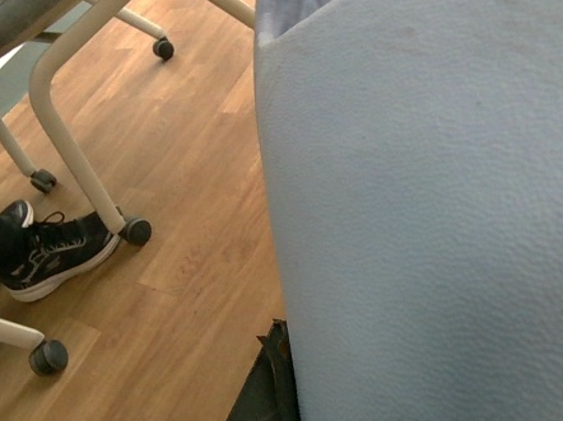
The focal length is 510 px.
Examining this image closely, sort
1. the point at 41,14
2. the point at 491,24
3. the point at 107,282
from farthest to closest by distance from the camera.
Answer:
the point at 107,282 → the point at 41,14 → the point at 491,24

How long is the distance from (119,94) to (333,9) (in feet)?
4.918

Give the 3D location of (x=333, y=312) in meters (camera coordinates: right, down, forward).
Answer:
(0.007, 0.014, 0.071)

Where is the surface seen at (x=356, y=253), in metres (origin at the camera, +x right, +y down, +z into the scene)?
(0.010, 0.006, 0.067)

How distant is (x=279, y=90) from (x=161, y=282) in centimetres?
86.4

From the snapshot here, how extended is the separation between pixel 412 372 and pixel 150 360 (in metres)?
0.801

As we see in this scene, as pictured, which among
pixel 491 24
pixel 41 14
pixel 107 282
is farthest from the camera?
pixel 107 282

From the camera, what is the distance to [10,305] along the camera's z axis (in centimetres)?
104.4

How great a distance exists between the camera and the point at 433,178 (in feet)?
0.201

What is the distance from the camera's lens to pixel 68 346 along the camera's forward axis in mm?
898

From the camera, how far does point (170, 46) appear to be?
1490 millimetres

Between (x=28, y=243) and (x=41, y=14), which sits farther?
(x=28, y=243)

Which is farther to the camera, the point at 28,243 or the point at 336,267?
the point at 28,243

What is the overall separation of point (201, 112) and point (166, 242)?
14.99 inches

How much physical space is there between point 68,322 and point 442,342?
996 millimetres

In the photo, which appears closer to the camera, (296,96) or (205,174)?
(296,96)

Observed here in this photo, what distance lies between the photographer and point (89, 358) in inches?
33.74

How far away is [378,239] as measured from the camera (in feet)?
0.212

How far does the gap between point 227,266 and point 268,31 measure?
0.792 m

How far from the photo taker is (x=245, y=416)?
0.068 m

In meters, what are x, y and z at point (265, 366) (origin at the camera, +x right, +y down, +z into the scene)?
(-0.002, 0.024, 0.076)

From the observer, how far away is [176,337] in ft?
2.645

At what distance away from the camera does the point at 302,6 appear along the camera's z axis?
83mm
